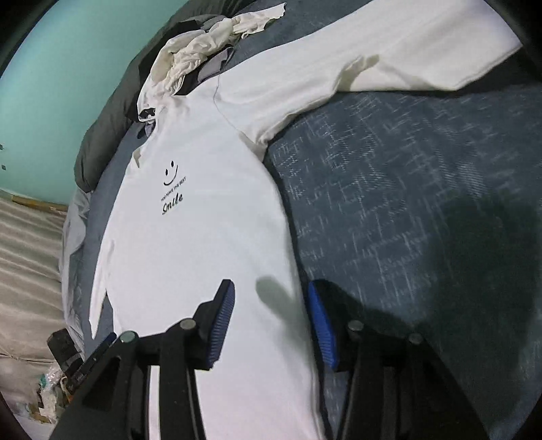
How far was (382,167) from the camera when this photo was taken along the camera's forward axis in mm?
100

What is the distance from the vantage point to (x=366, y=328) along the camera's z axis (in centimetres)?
7.1

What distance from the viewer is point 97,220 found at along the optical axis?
66.8 cm

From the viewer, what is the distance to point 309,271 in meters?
0.117

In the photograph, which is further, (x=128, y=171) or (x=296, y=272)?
(x=128, y=171)

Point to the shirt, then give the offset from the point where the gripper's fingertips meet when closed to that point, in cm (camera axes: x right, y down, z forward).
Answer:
(196,243), offset (-6.8, -2.6, 5.4)

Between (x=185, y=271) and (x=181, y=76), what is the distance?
0.390 m

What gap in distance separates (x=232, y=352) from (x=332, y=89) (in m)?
0.202

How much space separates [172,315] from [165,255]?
0.070 m

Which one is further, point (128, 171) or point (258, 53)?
point (128, 171)

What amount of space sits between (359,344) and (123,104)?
3.239 feet

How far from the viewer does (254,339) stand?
0.119 meters

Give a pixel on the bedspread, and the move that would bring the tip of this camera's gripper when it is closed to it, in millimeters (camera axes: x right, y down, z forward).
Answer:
[406, 202], offset (68, -51, -41)

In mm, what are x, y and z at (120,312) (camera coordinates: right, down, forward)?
(-299, 163, 312)

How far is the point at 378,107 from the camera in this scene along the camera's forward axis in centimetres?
10.4

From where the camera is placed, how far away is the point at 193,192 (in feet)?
0.674

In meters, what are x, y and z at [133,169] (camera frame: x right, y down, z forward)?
(-0.320, -0.148, 0.398)

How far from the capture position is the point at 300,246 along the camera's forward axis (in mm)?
125

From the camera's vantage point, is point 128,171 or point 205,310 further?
point 128,171
